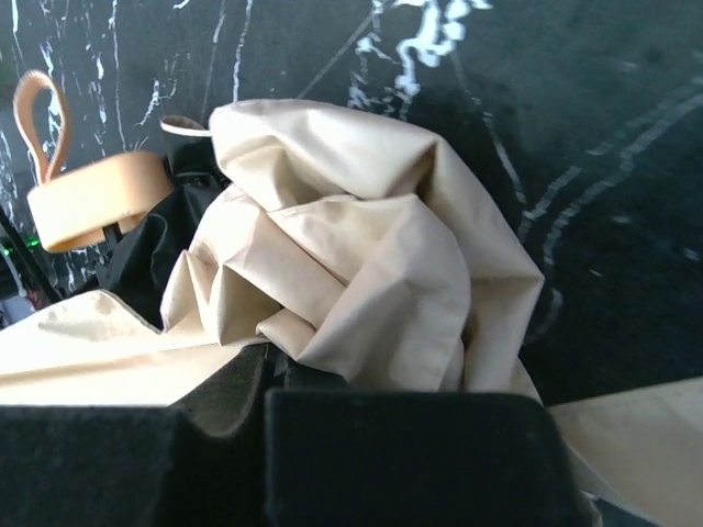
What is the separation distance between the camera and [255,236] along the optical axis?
0.337 feet

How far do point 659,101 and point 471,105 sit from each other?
30 millimetres

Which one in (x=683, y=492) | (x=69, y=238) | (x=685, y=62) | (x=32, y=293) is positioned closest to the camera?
(x=685, y=62)

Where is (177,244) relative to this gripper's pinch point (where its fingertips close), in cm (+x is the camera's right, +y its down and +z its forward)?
(-3.5, -2.5, 0.3)

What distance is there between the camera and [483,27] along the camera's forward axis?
0.285ft

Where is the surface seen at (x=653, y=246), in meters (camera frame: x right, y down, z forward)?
(0.050, -0.003, 0.083)

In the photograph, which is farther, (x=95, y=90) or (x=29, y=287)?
(x=29, y=287)

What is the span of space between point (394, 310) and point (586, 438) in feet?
0.171

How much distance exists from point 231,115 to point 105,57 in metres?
0.128

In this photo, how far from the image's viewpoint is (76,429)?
1.20 inches

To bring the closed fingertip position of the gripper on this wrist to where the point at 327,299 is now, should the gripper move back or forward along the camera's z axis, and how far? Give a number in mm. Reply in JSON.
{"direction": "back", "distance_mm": 48}

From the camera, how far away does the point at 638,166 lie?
0.080 metres

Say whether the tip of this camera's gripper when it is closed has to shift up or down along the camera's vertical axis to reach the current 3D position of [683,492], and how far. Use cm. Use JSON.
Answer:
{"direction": "down", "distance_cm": 2.4}

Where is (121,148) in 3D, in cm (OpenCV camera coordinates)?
(-10.5, -5.2, 20.8)

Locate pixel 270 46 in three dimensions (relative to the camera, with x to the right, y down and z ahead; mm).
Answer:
(-21, -56, 122)

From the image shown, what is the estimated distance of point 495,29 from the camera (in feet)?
0.280

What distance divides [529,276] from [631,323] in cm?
1.9

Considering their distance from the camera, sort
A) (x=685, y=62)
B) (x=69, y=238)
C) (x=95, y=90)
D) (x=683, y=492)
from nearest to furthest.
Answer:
1. (x=685, y=62)
2. (x=683, y=492)
3. (x=69, y=238)
4. (x=95, y=90)

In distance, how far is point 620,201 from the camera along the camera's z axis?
8.4 cm

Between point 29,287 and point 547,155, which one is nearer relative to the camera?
point 547,155

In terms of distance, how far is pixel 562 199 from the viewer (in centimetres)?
9.0

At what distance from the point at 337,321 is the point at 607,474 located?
0.218ft

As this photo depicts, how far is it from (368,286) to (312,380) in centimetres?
2.1

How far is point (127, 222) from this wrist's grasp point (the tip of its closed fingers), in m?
0.075

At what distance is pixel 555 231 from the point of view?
0.304 ft

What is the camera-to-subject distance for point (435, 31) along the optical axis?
0.304 ft

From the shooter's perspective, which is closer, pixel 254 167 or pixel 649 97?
pixel 649 97
